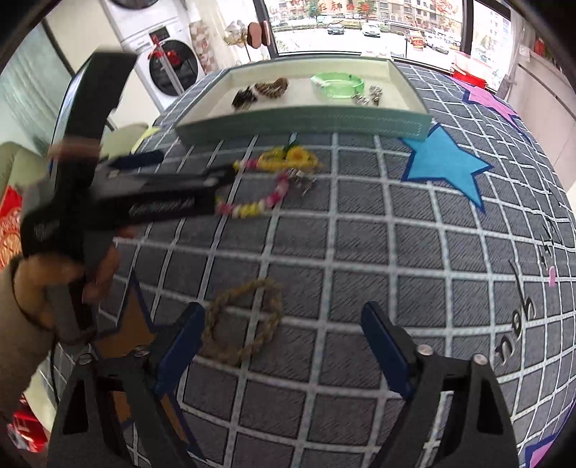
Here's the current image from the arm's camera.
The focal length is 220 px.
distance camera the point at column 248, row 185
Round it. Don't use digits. nineteen centimetres
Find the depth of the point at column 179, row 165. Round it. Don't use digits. twenty-three centimetres
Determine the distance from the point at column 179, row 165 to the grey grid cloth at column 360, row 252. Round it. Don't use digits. twenty-two centimetres
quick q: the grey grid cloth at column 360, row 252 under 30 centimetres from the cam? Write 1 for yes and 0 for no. 1
